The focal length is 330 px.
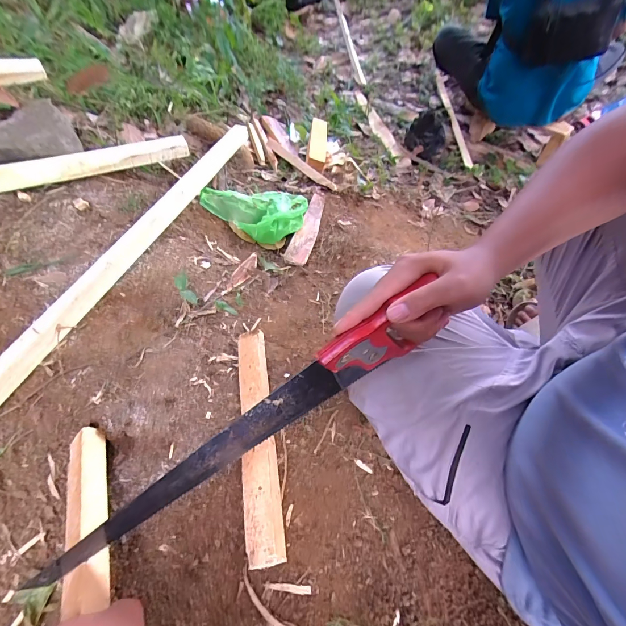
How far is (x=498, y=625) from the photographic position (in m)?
0.434

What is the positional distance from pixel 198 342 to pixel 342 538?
34.5 cm

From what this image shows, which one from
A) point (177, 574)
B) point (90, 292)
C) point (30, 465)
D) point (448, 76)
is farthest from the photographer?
point (448, 76)

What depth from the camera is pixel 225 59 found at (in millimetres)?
1185

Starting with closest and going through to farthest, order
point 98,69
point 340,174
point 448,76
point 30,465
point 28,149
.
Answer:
point 30,465 < point 28,149 < point 98,69 < point 340,174 < point 448,76

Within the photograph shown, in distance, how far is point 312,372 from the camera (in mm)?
310

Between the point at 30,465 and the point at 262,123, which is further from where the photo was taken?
the point at 262,123

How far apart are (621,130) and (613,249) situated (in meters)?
0.161

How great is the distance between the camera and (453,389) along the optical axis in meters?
0.404

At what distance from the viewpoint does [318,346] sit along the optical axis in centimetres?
59.9

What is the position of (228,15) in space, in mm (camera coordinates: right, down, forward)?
(-349, -1231, 1356)

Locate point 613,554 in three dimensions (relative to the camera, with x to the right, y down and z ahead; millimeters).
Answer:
(184, 148, 201)

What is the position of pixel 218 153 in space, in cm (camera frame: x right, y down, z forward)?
(-20.1, -33.9, 69.5)

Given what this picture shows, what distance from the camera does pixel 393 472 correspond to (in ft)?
1.621

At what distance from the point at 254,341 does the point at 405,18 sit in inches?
96.28

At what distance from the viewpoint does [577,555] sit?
22.7cm

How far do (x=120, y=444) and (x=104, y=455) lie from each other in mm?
24

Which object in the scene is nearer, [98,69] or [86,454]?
[86,454]

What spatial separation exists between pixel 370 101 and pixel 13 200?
150.4 cm

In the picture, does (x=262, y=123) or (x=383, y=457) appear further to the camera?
(x=262, y=123)

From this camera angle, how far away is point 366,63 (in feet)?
6.127

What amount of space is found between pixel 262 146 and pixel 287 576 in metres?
1.132

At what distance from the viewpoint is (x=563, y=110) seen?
1.252 metres
